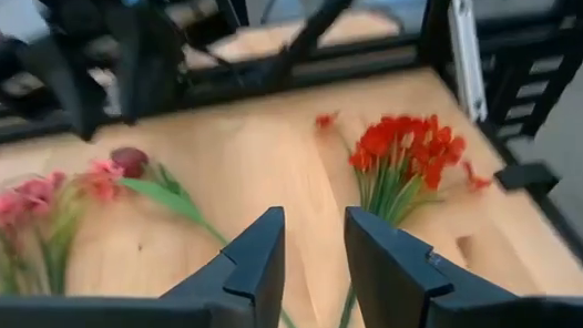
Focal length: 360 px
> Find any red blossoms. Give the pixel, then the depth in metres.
column 405, row 146, 0.371 m
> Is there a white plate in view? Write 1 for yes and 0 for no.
0
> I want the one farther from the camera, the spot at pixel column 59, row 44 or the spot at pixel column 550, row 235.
The spot at pixel column 550, row 235.
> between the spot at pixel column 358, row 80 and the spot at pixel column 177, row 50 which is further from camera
The spot at pixel column 358, row 80.
